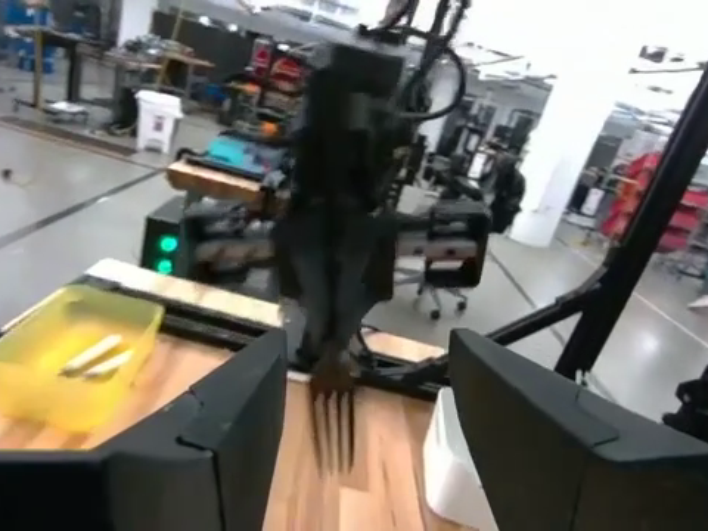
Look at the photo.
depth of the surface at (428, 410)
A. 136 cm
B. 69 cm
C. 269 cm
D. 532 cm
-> B. 69 cm
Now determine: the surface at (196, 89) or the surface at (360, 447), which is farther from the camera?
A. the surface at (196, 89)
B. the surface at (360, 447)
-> A. the surface at (196, 89)
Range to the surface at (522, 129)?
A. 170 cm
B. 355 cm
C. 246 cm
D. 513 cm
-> D. 513 cm
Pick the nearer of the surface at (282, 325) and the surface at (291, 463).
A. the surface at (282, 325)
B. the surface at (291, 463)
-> B. the surface at (291, 463)
